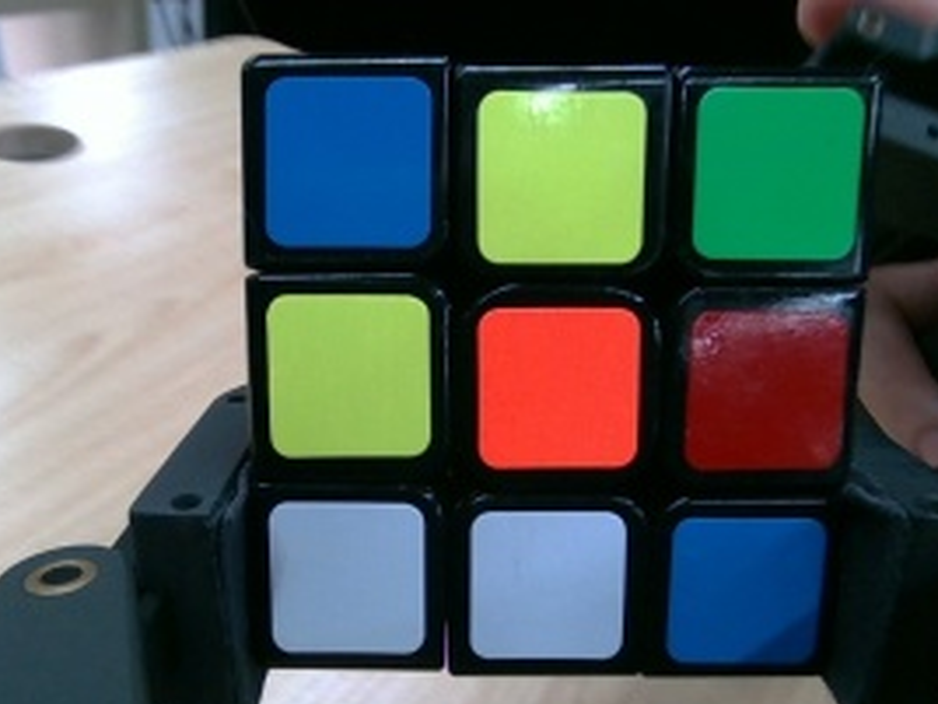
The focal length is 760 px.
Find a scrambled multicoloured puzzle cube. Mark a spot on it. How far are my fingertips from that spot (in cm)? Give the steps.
Where the fingertips would meet: at (508, 433), depth ≈ 11.2 cm
Scrambled multicoloured puzzle cube: at (558, 239), depth ≈ 7.0 cm
Ahead = object depth − fingertip depth = 7.0 − 11.2 = -4.2 cm
Right of the fingertips ≈ 0.1 cm
Down from the fingertips ≈ -1.9 cm
Total distance = √(ahead² + right² + down²) = √((-4.2)² + 0.1² + (-1.9)²) = 4.6 cm
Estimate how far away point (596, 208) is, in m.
0.069
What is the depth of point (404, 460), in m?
0.075
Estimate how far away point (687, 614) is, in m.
0.075
